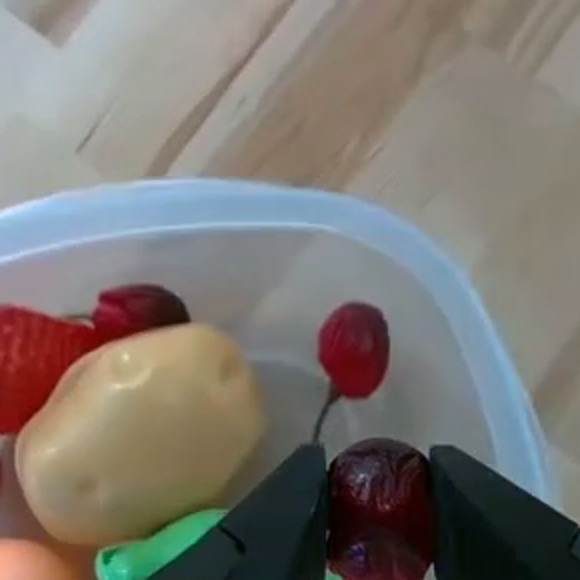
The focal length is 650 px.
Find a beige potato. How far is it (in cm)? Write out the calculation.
Position in the image: (141, 433)
Edges: (22, 490), (254, 378)
Apparent span = sqrt((254 - 22)^2 + (490 - 378)^2) = 258 px
True span ≈ 5.6 cm
Depth = focal length * true span / apparent span = 650 * 5.6 / 258 = 14.1 cm
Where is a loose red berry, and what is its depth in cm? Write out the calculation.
Position in the image: (353, 345)
Edges: (353, 303), (353, 399)
Apparent span = 399 - 303 = 96 px
True span ≈ 2.4 cm
Depth = focal length * true span / apparent span = 650 * 2.4 / 96 = 16.2 cm
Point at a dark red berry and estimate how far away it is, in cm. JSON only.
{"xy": [379, 515], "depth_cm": 9.7}
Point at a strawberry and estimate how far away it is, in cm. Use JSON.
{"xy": [17, 361], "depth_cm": 14.7}
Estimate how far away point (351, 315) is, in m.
0.161
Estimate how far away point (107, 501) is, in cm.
13.9
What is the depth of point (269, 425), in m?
0.173
